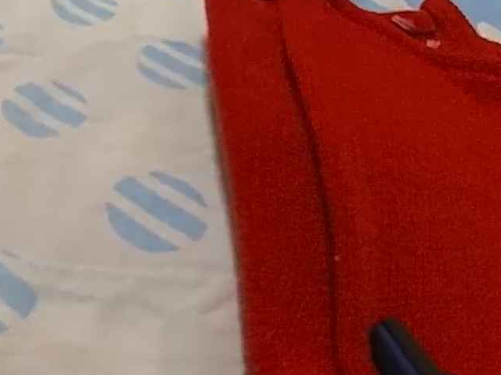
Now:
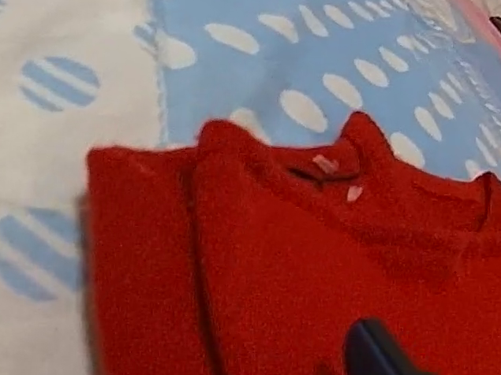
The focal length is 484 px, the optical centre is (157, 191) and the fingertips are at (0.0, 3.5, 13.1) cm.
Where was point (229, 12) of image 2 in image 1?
out of view
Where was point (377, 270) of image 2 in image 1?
[453, 87]
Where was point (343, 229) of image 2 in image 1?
[416, 54]
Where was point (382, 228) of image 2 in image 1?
[457, 57]
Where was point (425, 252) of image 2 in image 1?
out of view
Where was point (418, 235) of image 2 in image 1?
[492, 65]
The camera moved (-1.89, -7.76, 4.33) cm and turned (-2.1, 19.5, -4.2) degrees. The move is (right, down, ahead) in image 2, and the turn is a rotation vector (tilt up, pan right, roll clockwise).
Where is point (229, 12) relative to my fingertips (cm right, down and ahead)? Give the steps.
Match in image 1: out of view, so can't triangulate
Depth ~ 26.6 cm
Right of the camera ~ 4.2 cm
Down from the camera ~ -10.4 cm
Offset = (right, down, depth) - fingertips = (4.2, -10.4, 26.6) - (0.0, 3.5, 13.1) = (4.2, -13.9, 13.5) cm
If I closed now, would that point be between the fingertips? no
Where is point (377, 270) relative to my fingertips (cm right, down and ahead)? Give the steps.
Match in image 1: (453, 87)
Lens distortion: too large to triangulate
Depth ~ 17.2 cm
Right of the camera ~ 8.5 cm
Down from the camera ~ 3.1 cm
Offset = (right, down, depth) - fingertips = (8.5, 3.1, 17.2) - (0.0, 3.5, 13.1) = (8.5, -0.4, 4.1) cm
If I closed now, would that point be between the fingertips? no
